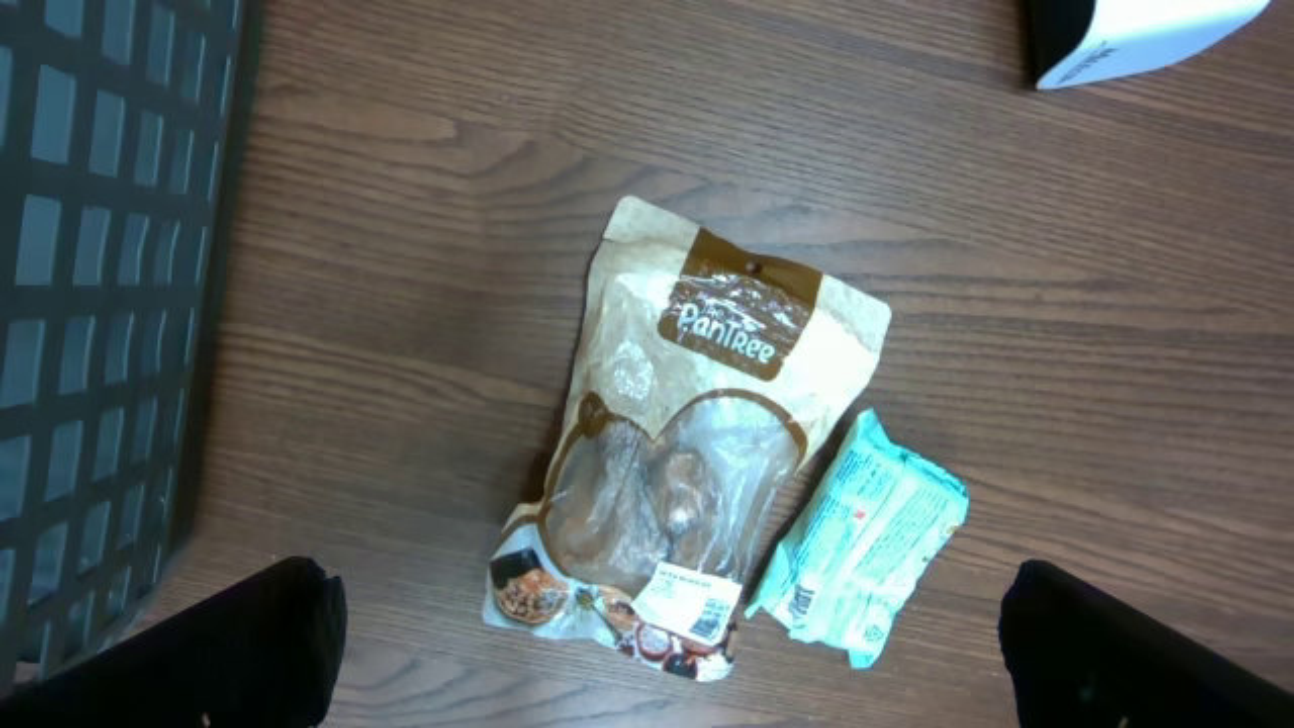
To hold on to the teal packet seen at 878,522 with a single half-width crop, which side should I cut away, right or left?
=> left
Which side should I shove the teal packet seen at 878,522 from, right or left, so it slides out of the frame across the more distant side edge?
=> right
